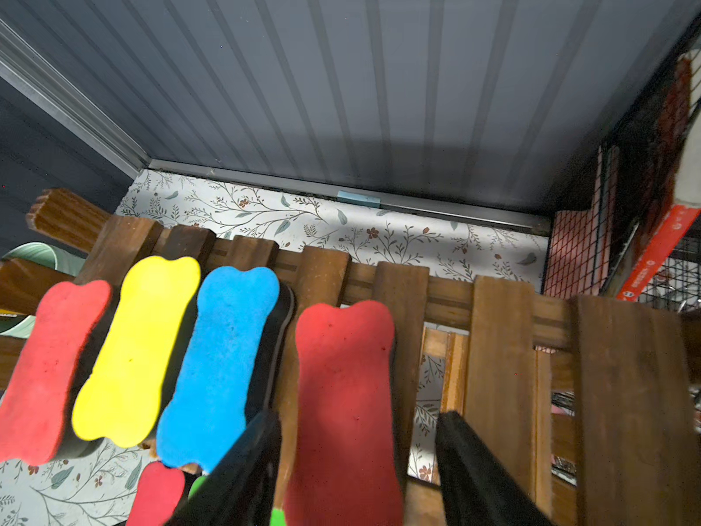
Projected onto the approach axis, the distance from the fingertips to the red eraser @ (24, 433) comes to 1.1 cm.
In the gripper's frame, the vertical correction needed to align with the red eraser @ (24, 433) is 2.2 cm down.
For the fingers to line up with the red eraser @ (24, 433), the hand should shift 13.3 cm left.
